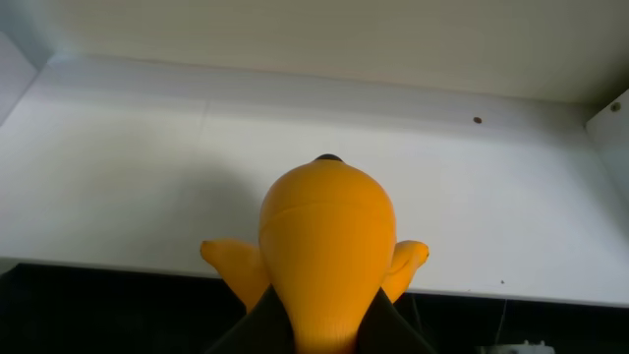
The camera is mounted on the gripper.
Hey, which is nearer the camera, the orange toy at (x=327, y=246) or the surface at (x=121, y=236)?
orange toy at (x=327, y=246)

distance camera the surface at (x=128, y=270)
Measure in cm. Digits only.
21.2

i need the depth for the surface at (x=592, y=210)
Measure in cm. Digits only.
25.5

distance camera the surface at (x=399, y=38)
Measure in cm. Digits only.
27.1

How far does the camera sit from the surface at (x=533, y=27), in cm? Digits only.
25.4

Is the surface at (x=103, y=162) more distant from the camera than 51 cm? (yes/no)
no

